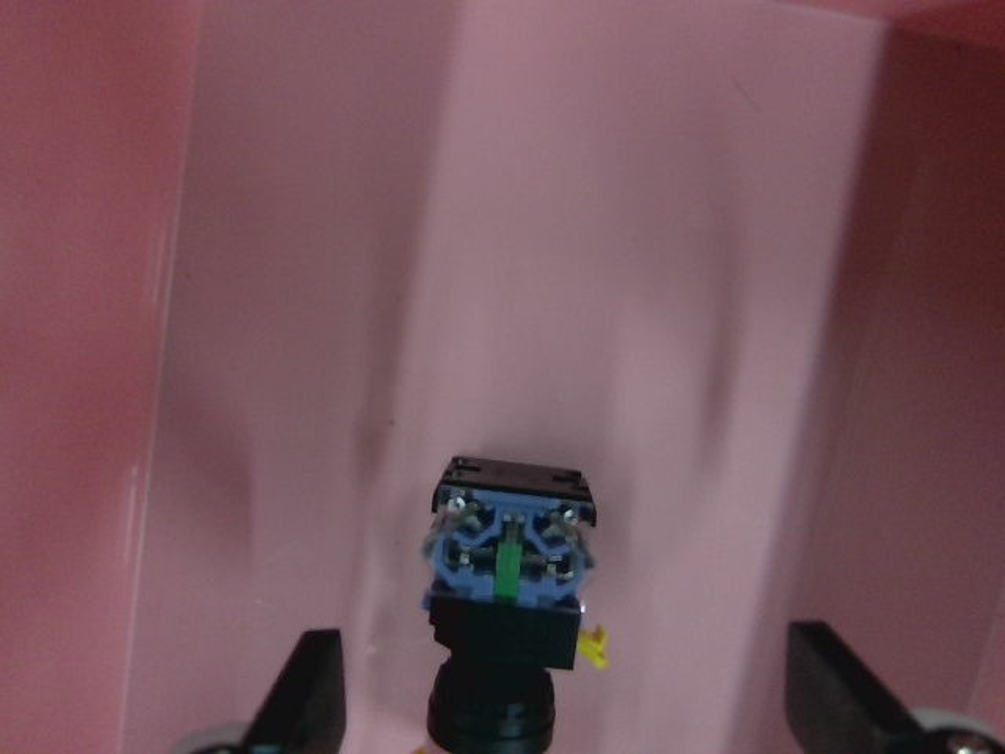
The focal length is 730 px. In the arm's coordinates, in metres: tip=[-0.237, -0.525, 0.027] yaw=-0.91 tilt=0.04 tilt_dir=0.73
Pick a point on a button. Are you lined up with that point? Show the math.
Button: pixel (507, 574)
Spot straight below the gripper: (559, 642)
Gap right in the picture ≈ -0.011 m
Gap up in the picture ≈ 0.019 m
Picture right, in the arm's axes = (cos(yaw), sin(yaw)) = (cos(-0.91), sin(-0.91)) = (0.614, -0.790)
Picture up, in the arm's axes = (-sin(yaw), cos(yaw)) = (0.790, 0.614)
Move = gap right * picture right + gap up * picture up = -0.011 * (0.614, -0.790) + 0.019 * (0.790, 0.614) = (0.008, 0.020) m
Goal = tip + move = (-0.237, -0.525) + (0.008, 0.020) = (-0.229, -0.505) m
Distance to move = sqrt(0.008^2 + 0.020^2) = 0.022 m
Lined up (within 0.02 m)? 0.022 >= 0.02, so no
